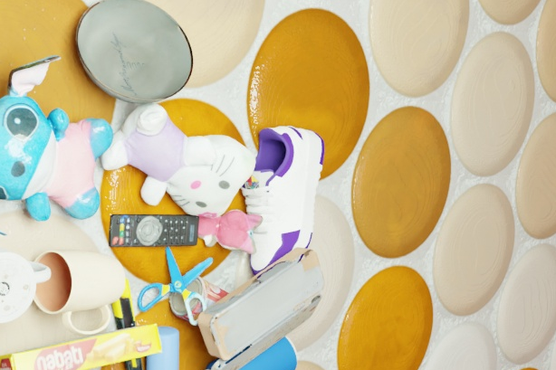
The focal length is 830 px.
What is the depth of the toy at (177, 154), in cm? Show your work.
Opposite edges: (113, 136), (237, 192)
Real span across the line of sight ≈ 18.4 cm
Apparent span = √((237 − 113)² + (192 − 136)²) = 136 px
Depth = focal length × real span ÷ apparent span = 830 × 18.4 ÷ 136 = 112.3 cm
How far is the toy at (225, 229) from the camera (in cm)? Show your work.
Opposite edges: (197, 216), (254, 229)
Real span across the line of sight ≈ 8.6 cm
Apparent span = √((254 − 197)² + (229 − 216)²) = 58 px
Depth = focal length × real span ÷ apparent span = 830 × 8.6 ÷ 58 = 123.1 cm
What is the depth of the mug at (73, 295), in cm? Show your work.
Opposite edges: (34, 294), (129, 294)
Real span across the line of sight ≈ 12.2 cm
Apparent span = 129 − 34 = 95 px
Depth = focal length × real span ÷ apparent span = 830 × 12.2 ÷ 95 = 106.6 cm
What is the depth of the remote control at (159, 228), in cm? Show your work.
Opposite edges: (108, 231), (197, 231)
Real span across the line of sight ≈ 12.5 cm
Apparent span = 197 − 108 = 89 px
Depth = focal length × real span ÷ apparent span = 830 × 12.5 ÷ 89 = 116.6 cm
